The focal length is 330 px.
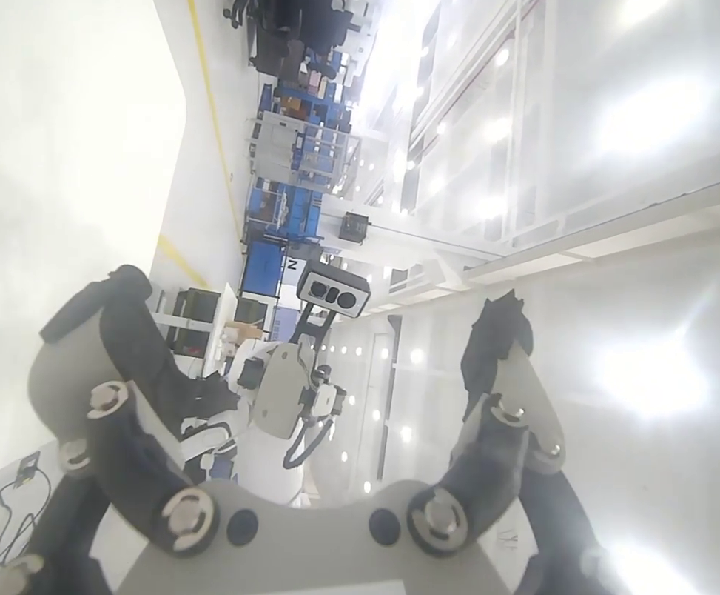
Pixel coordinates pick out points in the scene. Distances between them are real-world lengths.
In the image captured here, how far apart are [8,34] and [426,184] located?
7.47 m

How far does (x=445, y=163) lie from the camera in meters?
6.77

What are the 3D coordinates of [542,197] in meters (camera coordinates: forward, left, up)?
(5.222, -2.657, 1.490)

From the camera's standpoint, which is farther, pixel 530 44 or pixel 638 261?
pixel 530 44

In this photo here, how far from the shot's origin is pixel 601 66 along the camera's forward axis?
458.0 cm

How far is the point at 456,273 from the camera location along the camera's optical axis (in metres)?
6.25

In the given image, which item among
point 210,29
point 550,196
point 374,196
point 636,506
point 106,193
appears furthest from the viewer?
point 374,196

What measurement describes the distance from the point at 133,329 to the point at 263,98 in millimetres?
6007

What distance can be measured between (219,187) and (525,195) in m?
4.56

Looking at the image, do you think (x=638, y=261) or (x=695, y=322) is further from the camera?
(x=638, y=261)

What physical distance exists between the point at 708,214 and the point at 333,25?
14.452 ft

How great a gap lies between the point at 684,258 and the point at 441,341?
319.4 centimetres

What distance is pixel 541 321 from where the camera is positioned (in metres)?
5.22

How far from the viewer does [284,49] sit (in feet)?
11.32

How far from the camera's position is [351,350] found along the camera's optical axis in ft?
24.72

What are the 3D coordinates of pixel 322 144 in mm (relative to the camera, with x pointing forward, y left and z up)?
(5308, 649, 2501)

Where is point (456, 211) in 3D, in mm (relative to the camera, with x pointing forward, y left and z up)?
(6535, -1784, 1651)

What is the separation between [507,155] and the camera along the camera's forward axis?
5647 mm

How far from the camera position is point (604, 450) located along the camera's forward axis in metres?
4.10

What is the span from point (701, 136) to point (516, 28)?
3.12 metres

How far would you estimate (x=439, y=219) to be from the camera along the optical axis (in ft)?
22.51

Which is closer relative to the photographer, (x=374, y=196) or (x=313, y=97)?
(x=313, y=97)

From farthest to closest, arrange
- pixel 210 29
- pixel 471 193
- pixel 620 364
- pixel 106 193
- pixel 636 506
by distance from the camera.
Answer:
pixel 471 193 → pixel 620 364 → pixel 636 506 → pixel 210 29 → pixel 106 193
